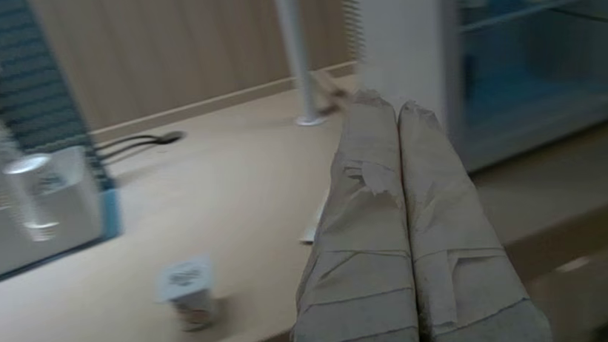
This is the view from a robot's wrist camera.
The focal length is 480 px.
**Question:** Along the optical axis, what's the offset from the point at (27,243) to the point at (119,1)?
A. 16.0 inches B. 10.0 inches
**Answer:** B

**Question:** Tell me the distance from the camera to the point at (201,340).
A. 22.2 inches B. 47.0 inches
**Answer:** A

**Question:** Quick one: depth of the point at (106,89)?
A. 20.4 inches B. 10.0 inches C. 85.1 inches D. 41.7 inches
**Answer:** D

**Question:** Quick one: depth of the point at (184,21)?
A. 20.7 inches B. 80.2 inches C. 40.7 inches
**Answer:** C

